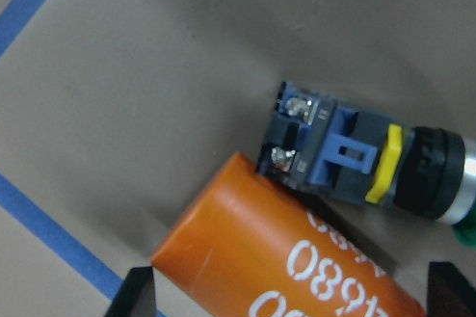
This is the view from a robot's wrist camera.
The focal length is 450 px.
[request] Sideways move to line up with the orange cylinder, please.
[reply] Left 0.4 cm
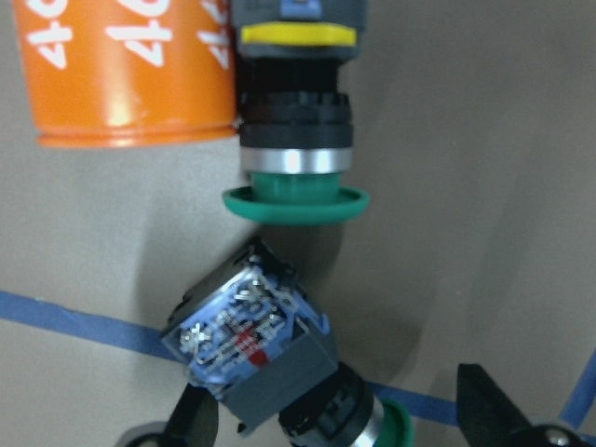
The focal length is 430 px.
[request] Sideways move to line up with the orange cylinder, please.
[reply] Left 4.6 cm
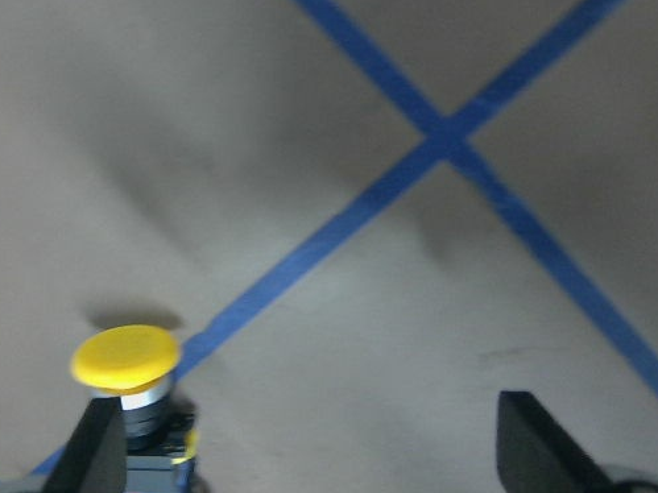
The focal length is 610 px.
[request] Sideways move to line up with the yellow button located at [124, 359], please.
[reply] Left 6.0 cm
